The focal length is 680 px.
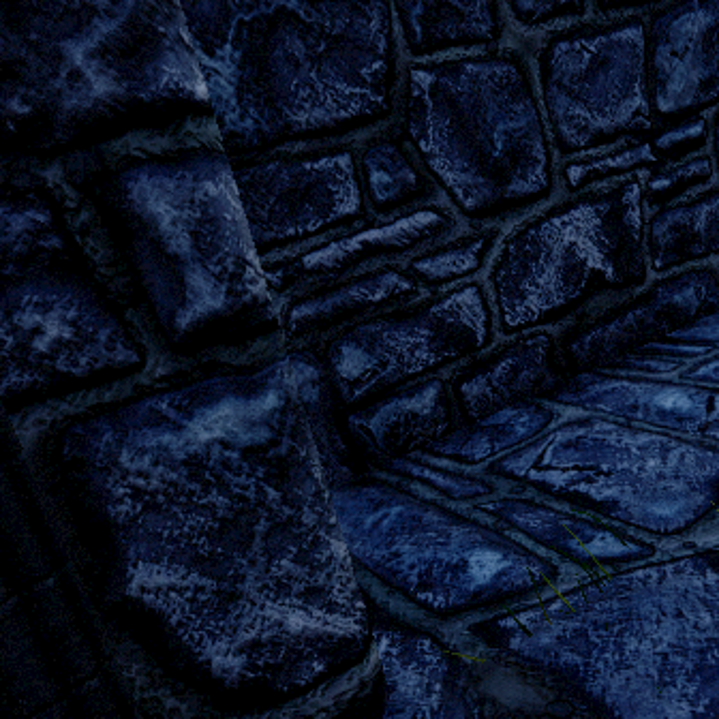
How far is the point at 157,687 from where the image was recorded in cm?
146

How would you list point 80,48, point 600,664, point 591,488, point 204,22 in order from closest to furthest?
point 80,48, point 600,664, point 591,488, point 204,22

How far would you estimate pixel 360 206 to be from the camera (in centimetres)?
340

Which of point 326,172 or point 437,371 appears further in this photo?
point 437,371

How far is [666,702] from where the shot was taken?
5.43ft

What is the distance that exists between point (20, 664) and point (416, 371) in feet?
9.34

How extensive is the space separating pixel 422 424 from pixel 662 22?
103 inches

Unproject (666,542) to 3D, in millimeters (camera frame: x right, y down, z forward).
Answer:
(1010, 619, 2307)

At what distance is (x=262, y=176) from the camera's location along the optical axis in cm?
316

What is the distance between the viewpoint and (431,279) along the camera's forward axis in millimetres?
3621

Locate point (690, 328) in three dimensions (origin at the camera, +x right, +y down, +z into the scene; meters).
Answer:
(2.02, -0.16, 4.45)

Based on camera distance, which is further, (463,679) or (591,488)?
(591,488)

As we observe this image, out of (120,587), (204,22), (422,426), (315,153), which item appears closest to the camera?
(120,587)

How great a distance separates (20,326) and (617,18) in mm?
3826

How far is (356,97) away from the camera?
11.0 ft

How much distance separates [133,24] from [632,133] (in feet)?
11.4

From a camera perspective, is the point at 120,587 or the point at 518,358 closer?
the point at 120,587

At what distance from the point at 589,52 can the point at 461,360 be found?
5.84 feet

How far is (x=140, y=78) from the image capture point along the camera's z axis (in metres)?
1.37

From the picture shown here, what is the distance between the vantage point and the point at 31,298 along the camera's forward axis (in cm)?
129

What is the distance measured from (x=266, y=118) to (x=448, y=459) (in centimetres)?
181

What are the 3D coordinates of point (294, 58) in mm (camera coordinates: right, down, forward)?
(-307, -1318, 3194)

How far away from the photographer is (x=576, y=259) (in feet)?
13.3
